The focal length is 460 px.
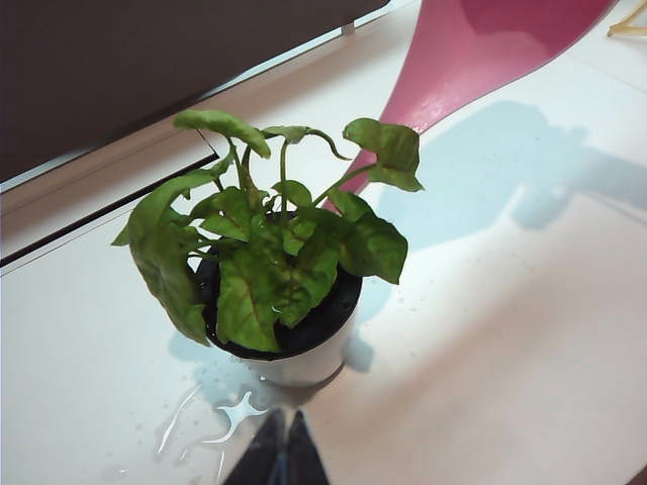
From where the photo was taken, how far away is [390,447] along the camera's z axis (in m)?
0.394

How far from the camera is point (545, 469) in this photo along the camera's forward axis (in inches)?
14.62

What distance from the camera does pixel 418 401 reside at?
41.4 centimetres

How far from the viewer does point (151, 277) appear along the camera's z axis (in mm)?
236

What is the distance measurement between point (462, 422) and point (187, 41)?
591 millimetres

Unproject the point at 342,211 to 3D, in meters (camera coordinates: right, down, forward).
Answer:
(0.006, -0.020, 0.280)

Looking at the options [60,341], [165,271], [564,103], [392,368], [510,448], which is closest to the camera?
[165,271]

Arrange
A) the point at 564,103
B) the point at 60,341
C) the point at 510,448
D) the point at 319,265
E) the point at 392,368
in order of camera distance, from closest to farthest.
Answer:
1. the point at 319,265
2. the point at 510,448
3. the point at 392,368
4. the point at 60,341
5. the point at 564,103

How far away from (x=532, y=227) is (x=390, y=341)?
21.1 centimetres

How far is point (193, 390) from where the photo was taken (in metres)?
0.443

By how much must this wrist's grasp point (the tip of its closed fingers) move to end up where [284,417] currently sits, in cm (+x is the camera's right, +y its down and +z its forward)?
(-3.4, 12.0, 32.3)

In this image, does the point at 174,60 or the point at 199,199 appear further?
the point at 174,60

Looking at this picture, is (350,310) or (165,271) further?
(350,310)

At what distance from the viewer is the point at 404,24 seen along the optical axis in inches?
31.40

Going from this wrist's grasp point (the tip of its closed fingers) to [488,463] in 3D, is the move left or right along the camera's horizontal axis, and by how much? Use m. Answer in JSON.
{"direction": "right", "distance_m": 0.138}

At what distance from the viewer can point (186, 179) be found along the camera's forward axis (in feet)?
0.741

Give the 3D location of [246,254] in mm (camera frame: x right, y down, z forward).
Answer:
(-50, 6, 267)

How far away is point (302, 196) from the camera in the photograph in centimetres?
32.3

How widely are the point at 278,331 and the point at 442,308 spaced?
203mm

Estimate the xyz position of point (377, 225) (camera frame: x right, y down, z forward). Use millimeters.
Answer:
(28, -11, 278)

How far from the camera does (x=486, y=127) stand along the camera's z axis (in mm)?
619

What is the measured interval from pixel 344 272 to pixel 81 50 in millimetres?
472

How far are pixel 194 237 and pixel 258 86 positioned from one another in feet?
1.718

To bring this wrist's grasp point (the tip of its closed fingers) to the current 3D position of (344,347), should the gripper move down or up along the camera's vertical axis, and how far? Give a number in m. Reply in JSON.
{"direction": "down", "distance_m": 0.050}

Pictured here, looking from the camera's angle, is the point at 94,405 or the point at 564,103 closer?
the point at 94,405

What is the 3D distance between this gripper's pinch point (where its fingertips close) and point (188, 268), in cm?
13.3

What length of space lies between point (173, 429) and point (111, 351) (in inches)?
4.58
